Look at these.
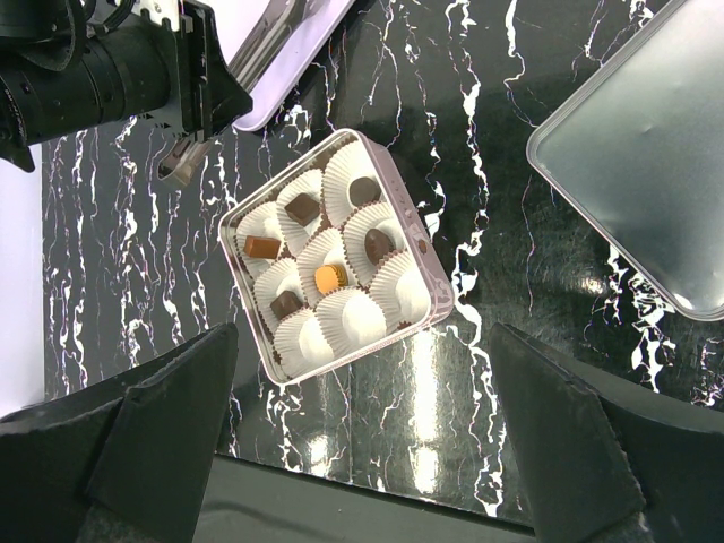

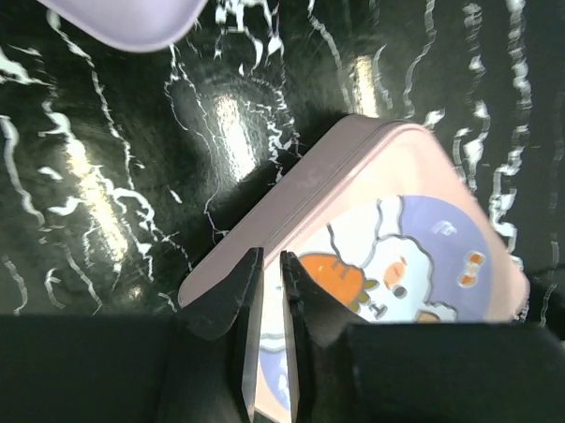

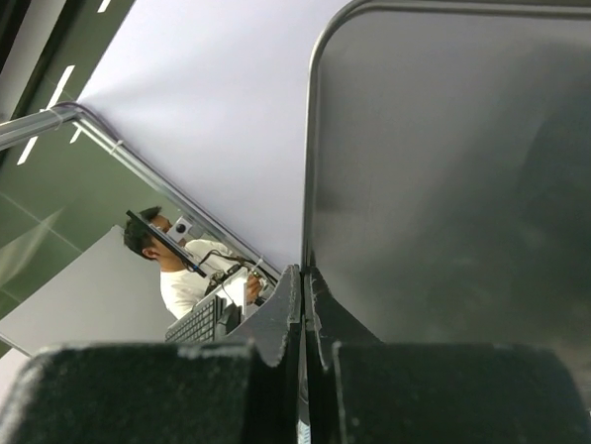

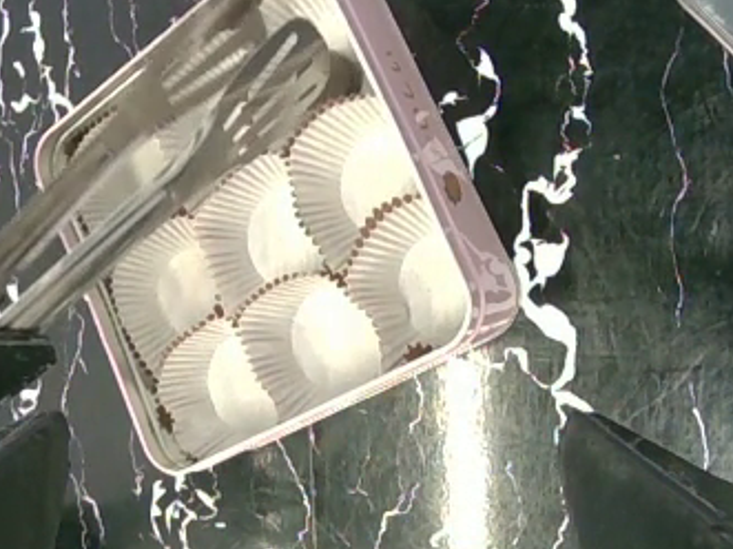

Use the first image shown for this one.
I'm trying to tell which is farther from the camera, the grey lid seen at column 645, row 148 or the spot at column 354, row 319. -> spot at column 354, row 319
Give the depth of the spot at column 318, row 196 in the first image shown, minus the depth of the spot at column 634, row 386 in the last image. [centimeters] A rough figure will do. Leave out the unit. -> 8
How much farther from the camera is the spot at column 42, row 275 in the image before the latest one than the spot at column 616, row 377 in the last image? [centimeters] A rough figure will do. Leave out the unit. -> 289
